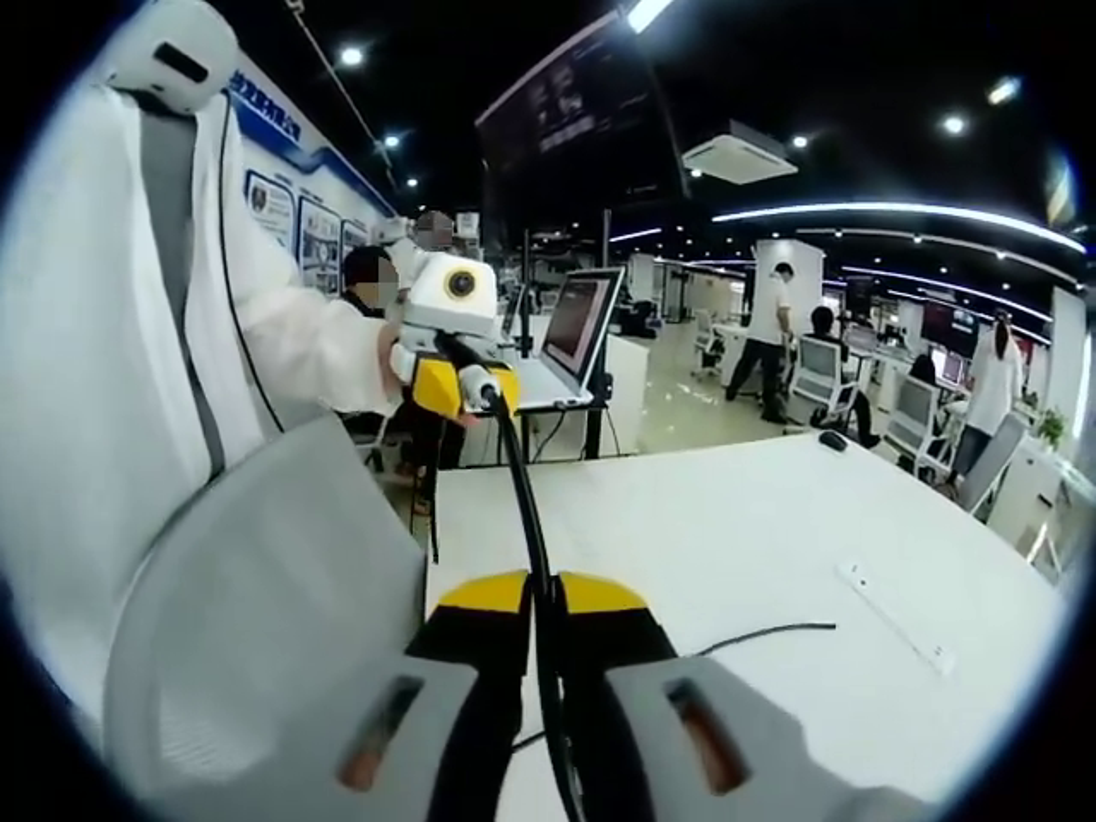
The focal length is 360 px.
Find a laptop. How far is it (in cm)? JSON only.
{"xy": [553, 377], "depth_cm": 76.8}
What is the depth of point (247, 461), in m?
0.225
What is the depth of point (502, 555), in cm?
46.3
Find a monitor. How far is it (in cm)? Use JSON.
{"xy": [576, 333], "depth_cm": 73.0}
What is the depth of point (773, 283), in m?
3.041
